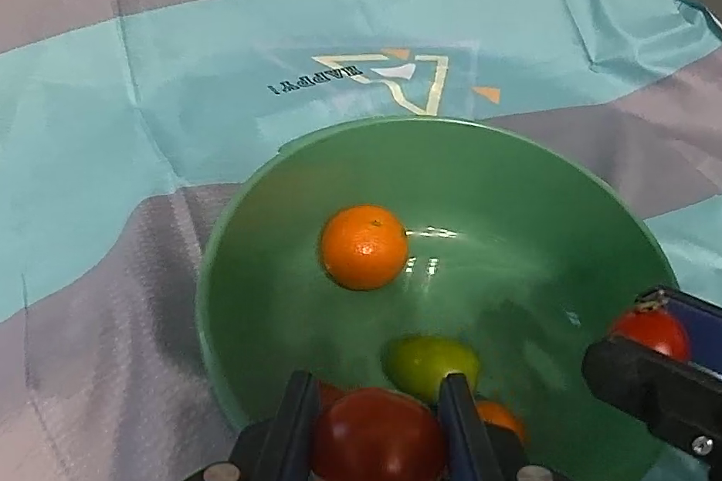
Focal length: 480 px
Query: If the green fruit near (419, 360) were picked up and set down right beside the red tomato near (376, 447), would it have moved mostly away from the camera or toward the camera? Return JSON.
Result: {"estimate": "toward the camera"}
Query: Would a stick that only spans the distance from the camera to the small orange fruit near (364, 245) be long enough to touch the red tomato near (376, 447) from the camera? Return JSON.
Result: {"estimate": "yes"}
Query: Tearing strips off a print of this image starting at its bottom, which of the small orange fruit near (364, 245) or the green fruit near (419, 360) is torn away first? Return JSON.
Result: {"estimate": "the green fruit"}
